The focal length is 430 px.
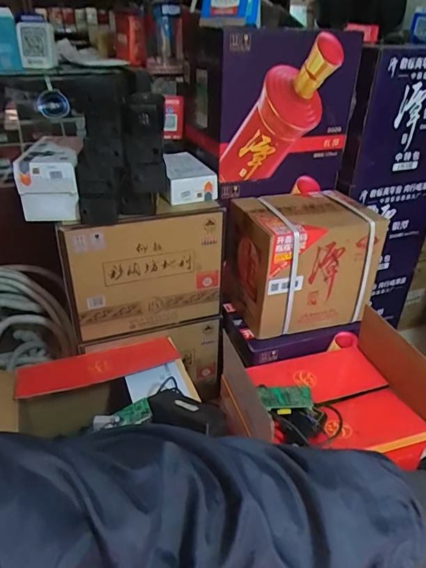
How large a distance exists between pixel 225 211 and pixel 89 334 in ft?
1.468

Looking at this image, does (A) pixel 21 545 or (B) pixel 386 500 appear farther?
(B) pixel 386 500

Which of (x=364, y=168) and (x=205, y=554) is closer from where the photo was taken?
(x=205, y=554)

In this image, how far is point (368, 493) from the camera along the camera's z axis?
0.991ft

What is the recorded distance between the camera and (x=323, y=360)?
108.2 centimetres

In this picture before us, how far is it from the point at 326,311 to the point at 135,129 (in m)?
0.634

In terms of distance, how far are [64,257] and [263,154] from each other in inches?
21.49

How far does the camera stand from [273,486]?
285 mm

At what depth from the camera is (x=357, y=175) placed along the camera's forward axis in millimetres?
1131

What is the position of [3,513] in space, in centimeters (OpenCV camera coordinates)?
(-9.1, 10.0, 18.5)

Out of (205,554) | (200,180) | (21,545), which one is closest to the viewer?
(21,545)

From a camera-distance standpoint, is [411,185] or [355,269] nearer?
[355,269]

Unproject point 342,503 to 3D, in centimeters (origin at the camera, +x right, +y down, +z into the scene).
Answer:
(8.6, 14.5, 28.2)

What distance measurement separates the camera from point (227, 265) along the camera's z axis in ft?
4.031

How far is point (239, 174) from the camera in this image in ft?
3.508

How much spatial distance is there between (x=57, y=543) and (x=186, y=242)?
0.853 m

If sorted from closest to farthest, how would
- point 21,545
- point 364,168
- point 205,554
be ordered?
point 21,545, point 205,554, point 364,168

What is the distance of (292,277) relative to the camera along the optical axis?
0.998 meters

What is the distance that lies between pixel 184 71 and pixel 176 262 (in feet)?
1.810

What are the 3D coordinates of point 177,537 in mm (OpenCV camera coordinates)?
(-21, 150, 252)

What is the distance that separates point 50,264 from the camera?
51.40 inches

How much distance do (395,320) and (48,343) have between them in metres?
1.185

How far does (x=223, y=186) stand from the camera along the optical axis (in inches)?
41.81
